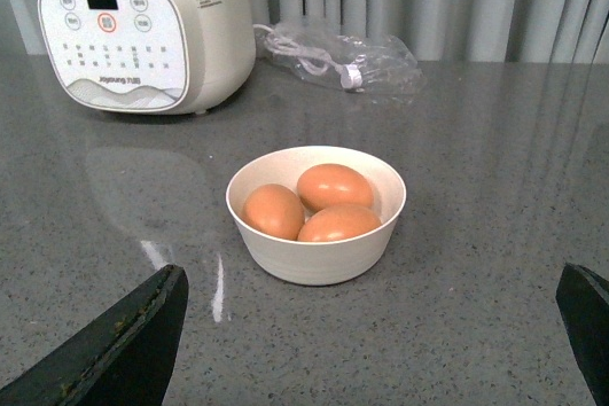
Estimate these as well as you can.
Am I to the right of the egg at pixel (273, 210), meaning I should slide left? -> yes
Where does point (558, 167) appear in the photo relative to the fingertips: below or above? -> Point (558, 167) appears above the fingertips in the photo.
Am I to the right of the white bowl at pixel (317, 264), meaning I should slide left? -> yes
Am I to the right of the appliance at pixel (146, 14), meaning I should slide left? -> yes
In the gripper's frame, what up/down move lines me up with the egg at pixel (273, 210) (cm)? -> The gripper's vertical error to the egg at pixel (273, 210), expressed in its own frame, is 9.6 cm down.
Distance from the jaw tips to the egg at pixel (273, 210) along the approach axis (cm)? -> Looks like 16.6 cm.
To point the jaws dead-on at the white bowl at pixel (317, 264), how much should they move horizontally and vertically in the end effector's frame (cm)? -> It's 1.4 cm left and 11.0 cm down in the gripper's frame.
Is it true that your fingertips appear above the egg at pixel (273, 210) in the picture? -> No.
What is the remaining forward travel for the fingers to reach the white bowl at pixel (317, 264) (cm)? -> It's 13.1 cm.
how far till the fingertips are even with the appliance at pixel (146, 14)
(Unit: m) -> Estimated 0.376 m.
